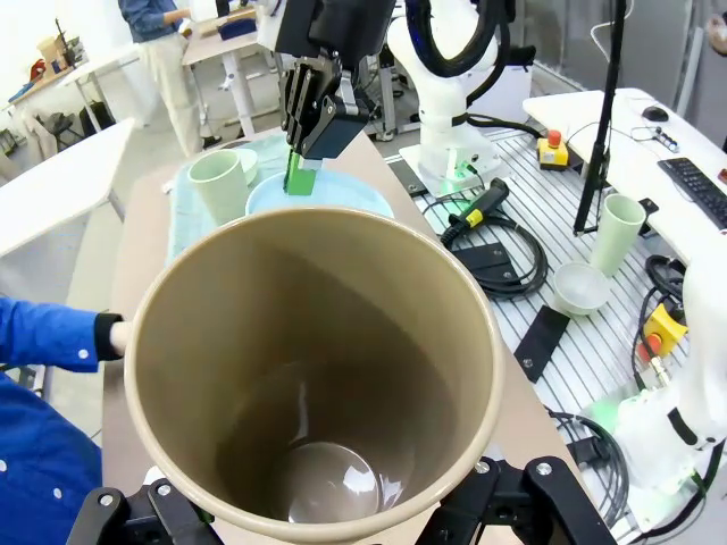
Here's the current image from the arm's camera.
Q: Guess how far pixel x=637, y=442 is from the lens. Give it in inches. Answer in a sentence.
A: Looking through the camera, pixel x=637, y=442 is about 17.8 in away.
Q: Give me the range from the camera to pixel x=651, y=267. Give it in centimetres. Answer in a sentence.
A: The estimated depth of pixel x=651, y=267 from the camera is 67.5 cm.
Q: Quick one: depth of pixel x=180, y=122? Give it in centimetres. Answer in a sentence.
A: The range from the camera to pixel x=180, y=122 is 233.8 cm.
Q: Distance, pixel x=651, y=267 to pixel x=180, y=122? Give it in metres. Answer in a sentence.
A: The distance from pixel x=651, y=267 to pixel x=180, y=122 is 2.583 m.
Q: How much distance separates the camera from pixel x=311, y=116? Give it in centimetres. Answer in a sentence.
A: The range from the camera to pixel x=311, y=116 is 28.0 cm.
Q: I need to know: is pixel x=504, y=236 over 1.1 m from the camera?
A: No
